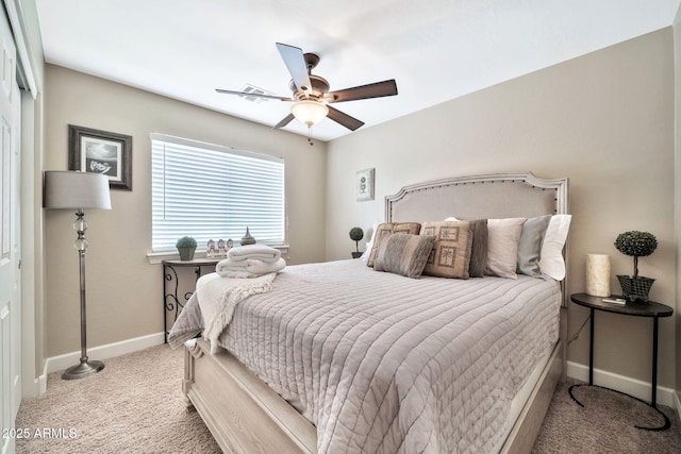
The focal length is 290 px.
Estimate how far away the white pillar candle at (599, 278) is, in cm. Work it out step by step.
Edge pixels: (598, 253), (598, 297)
Physical size ≈ 30.4 cm
Size in pixels = 297 - 253 = 44 px
Distance from the camera = focal length · physical size / size in pixels = 290 · 30.4 / 44 = 200.4 cm
